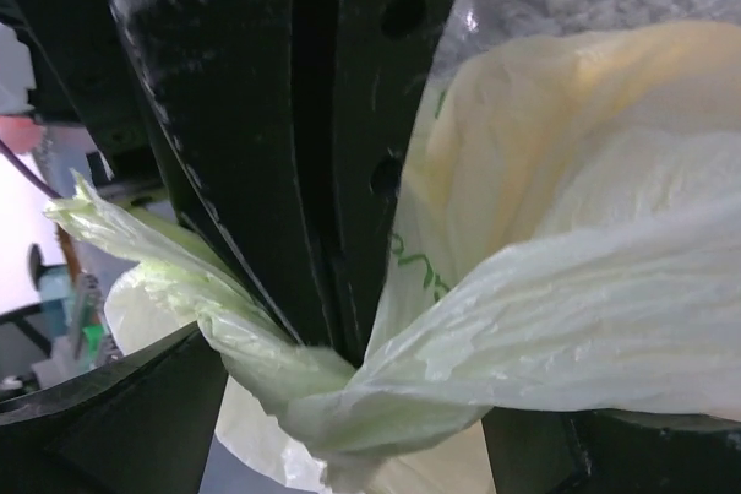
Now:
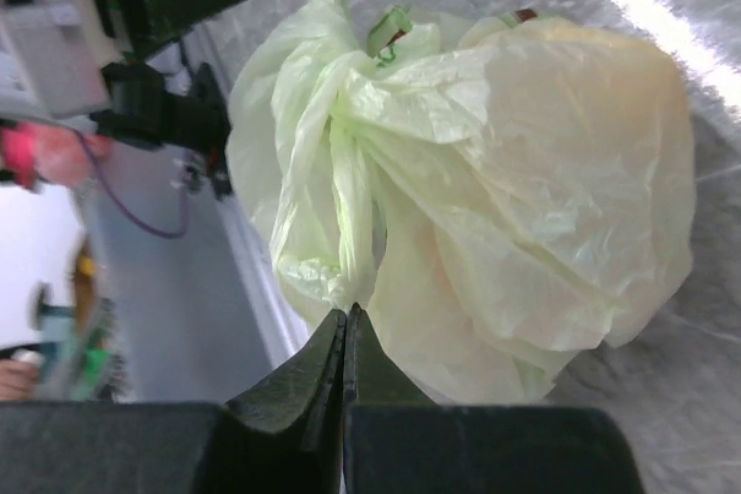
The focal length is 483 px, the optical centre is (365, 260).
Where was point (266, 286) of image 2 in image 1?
hidden
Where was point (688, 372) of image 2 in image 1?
out of view
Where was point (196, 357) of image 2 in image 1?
hidden
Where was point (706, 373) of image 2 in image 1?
out of view
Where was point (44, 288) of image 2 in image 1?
[39, 250]
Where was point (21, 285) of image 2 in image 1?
[11, 246]
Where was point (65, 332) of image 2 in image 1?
[62, 289]
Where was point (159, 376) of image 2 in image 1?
hidden
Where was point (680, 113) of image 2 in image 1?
out of view
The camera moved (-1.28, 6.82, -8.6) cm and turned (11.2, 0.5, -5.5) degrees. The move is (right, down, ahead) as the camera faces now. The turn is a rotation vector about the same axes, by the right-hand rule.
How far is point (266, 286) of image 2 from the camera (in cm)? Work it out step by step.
Same point in image 1: hidden, so can't triangulate
Estimated depth ≈ 53.2 cm
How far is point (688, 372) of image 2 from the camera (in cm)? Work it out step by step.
Same point in image 1: out of view, so can't triangulate
Estimated depth ≈ 24.8 cm
